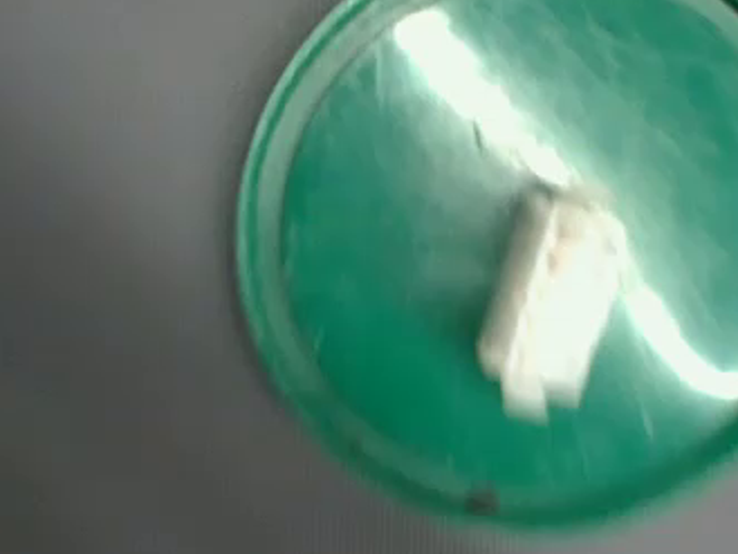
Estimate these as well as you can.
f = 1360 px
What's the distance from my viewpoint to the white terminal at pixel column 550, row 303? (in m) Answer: 0.183 m
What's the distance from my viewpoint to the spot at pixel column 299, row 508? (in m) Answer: 0.209 m
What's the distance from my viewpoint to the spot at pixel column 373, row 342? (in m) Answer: 0.204 m
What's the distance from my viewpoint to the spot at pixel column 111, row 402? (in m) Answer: 0.206 m
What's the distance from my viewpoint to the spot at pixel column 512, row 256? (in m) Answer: 0.196 m
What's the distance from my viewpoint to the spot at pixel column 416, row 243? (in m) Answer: 0.202 m
